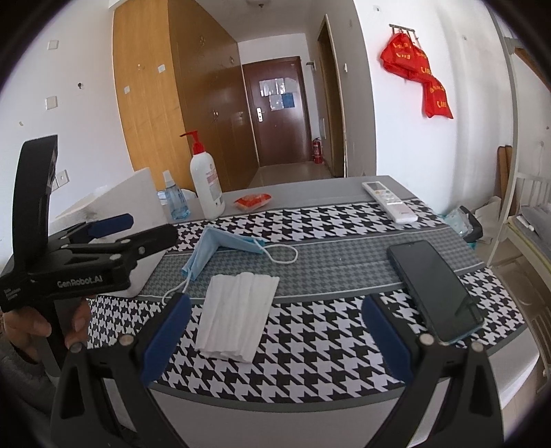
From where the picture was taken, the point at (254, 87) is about 305.4 centimeters away.
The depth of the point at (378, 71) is 87.4 centimeters.
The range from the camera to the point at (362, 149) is 144.0 centimeters.
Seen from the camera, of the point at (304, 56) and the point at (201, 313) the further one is the point at (304, 56).
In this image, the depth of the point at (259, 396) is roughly 14.3 centimeters.
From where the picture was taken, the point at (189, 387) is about 15.1 centimeters away.
